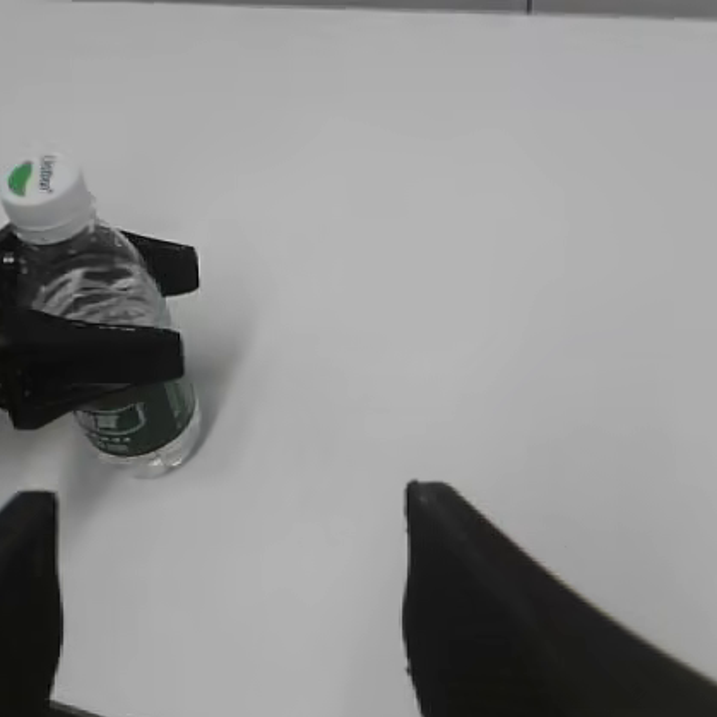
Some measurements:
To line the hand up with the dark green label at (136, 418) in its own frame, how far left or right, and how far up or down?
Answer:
Move 0.039 meters to the left and 0.098 meters down.
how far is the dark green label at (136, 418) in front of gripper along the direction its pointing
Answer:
Around 0.235 meters to go.
